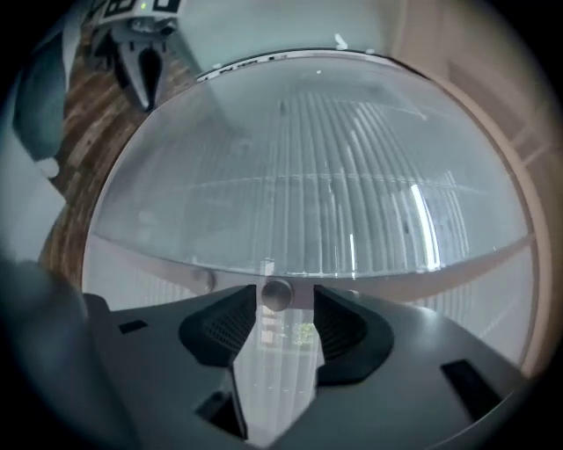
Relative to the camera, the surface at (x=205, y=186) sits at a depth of 23 centimeters.
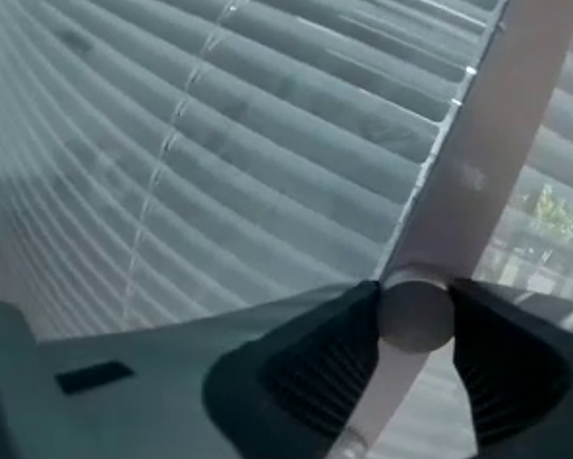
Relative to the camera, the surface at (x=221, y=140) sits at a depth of 17 centimeters.
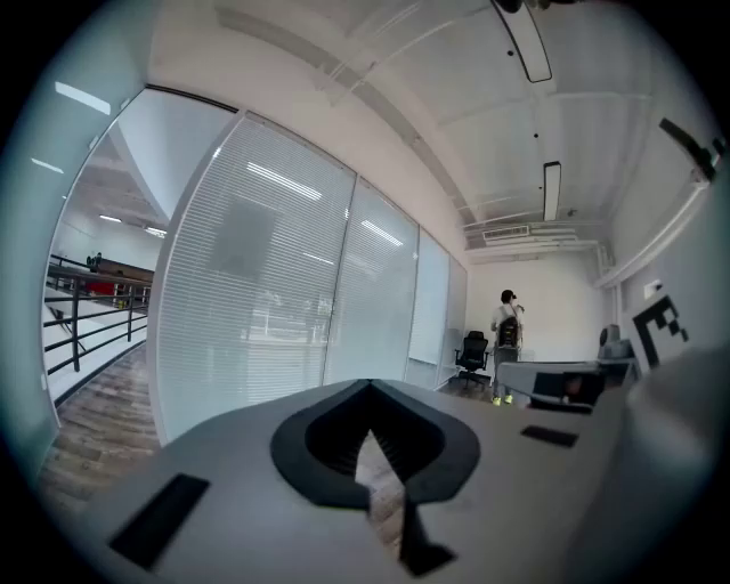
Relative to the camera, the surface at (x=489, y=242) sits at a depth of 348 centimeters.
